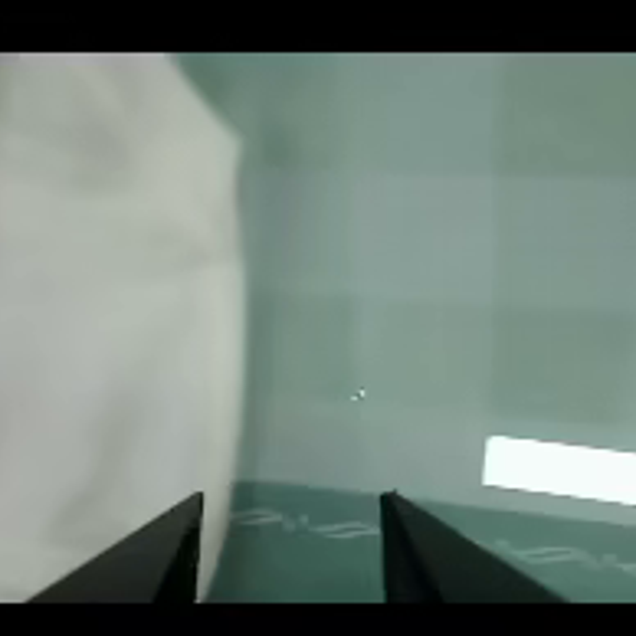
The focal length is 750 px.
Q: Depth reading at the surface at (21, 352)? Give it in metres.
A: 0.265 meters
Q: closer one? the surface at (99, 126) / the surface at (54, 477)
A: the surface at (99, 126)
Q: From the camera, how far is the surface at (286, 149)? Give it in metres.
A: 0.226 meters
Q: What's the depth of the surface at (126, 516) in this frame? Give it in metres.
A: 0.291 meters
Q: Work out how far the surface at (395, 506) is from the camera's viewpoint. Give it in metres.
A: 0.182 meters
